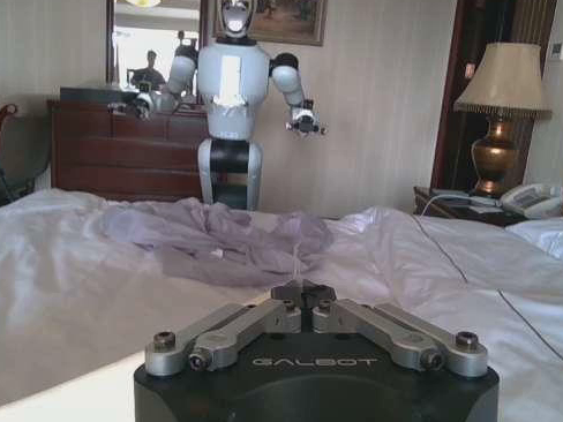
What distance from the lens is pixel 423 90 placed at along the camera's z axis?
336.2cm

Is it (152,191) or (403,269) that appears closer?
(403,269)

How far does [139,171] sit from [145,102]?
1.39 metres

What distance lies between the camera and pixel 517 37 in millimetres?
2388

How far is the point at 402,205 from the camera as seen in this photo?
11.829ft

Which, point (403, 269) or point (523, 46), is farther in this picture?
point (523, 46)

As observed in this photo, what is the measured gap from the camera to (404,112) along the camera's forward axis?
11.158ft

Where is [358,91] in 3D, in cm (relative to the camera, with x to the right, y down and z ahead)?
(57.5, -89.7, 335.2)

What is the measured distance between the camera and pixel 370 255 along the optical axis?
4.088ft

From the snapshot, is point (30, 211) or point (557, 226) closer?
point (30, 211)

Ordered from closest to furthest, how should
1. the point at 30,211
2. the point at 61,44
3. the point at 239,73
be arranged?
the point at 30,211, the point at 239,73, the point at 61,44

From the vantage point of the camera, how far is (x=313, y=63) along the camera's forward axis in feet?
10.79

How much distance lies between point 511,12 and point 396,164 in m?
1.31

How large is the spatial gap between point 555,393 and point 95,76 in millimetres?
3370

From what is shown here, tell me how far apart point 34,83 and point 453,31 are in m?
3.08

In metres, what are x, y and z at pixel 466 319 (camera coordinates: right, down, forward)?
(0.307, 0.180, 0.757)

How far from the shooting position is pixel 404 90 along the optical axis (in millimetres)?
3359

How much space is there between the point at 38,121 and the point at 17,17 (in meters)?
0.93

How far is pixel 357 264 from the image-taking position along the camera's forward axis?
1.14 metres

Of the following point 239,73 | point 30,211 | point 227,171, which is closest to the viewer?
point 30,211

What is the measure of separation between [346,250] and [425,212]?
1.01 meters

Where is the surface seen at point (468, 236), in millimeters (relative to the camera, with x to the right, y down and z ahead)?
(524, 71, 1271)

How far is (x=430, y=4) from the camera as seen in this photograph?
3.21 meters
